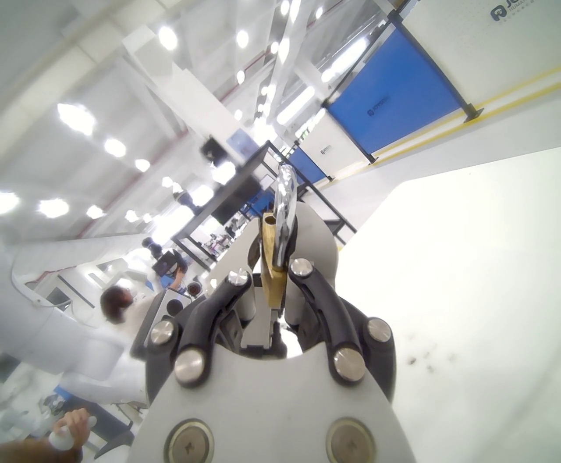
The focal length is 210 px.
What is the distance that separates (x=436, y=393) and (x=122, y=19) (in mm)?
4333

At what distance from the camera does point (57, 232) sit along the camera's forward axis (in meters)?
4.562

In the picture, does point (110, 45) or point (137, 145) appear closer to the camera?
point (110, 45)

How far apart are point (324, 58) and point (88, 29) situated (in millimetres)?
5714

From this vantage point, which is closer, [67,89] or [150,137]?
[67,89]

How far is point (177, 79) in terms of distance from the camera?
2969 mm

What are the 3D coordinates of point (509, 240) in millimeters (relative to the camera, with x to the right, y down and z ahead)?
(310, 23, 262)

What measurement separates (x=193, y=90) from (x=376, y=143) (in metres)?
2.805

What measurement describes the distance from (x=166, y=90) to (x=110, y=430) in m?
4.385

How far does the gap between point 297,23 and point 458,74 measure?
4204 millimetres

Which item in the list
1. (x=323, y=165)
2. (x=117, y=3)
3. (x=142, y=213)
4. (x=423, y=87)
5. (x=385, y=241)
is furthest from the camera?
(x=142, y=213)

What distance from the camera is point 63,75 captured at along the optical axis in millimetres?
2427

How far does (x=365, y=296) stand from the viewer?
413 mm

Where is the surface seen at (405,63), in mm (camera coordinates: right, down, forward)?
(1230, -1546, 1940)

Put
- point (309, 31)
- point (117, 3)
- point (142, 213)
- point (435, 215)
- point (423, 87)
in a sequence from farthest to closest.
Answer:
point (142, 213), point (309, 31), point (117, 3), point (423, 87), point (435, 215)

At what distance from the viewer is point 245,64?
4.990m

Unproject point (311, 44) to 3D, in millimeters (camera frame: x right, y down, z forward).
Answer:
(895, -4818, 5488)

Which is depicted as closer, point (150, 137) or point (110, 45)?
point (110, 45)

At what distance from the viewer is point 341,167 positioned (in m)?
4.028

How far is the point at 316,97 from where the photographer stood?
609.8 cm

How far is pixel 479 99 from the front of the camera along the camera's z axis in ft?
5.771

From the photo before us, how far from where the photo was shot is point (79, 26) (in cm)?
240.3

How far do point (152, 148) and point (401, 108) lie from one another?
17.340 feet
